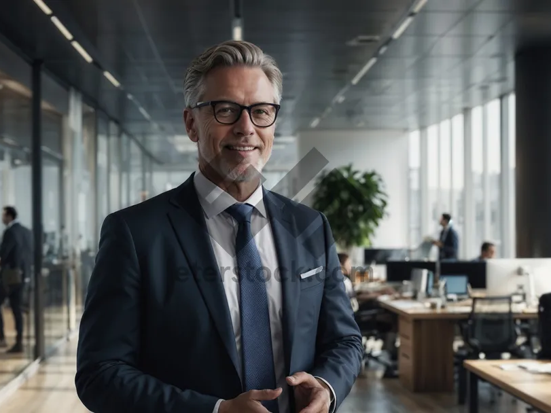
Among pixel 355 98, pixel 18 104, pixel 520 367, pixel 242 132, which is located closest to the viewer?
pixel 242 132

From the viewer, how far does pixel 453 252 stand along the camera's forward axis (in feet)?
43.9

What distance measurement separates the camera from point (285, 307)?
1584 mm

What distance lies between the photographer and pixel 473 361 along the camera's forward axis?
4959 mm

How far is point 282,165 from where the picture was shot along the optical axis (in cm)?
1537

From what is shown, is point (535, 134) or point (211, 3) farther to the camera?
point (535, 134)

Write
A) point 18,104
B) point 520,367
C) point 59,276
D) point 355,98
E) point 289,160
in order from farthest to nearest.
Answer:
point 289,160 > point 355,98 > point 59,276 > point 18,104 > point 520,367

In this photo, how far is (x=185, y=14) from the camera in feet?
24.7

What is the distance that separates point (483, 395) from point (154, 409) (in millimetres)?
7170

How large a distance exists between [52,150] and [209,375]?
918 centimetres

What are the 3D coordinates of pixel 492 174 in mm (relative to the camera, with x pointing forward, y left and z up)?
(14551, -3777, 549)

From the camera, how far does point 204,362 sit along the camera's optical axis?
4.95ft

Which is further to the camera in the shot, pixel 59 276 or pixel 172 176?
pixel 172 176

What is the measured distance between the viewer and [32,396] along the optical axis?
7.99m

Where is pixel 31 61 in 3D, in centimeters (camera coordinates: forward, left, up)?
(918, 268, 159)

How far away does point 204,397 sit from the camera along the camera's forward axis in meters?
1.45

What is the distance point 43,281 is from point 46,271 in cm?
18

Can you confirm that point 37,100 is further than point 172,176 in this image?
No

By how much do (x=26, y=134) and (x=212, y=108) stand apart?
791cm

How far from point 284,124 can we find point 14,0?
10.9m

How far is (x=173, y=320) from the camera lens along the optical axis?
150cm

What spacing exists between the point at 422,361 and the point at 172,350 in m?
7.01

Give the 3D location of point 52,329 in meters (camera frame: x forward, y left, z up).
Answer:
(10.56, 2.82, -1.55)
